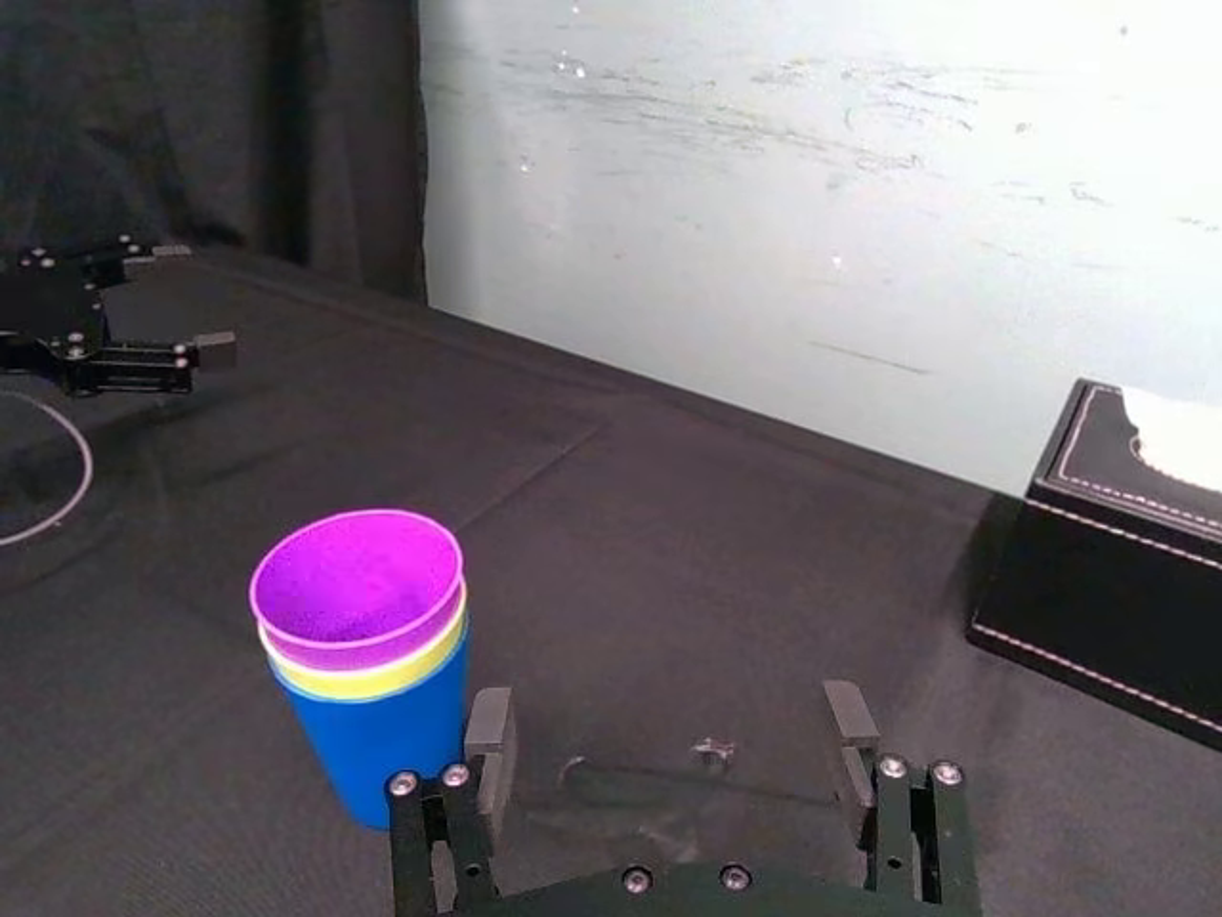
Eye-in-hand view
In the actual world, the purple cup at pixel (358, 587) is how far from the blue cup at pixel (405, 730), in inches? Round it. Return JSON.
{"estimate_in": 2}

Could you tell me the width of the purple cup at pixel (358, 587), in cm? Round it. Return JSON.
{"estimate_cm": 6}

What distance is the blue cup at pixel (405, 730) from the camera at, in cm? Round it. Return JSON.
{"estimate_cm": 24}

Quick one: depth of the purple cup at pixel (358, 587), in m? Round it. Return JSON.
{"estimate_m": 0.27}

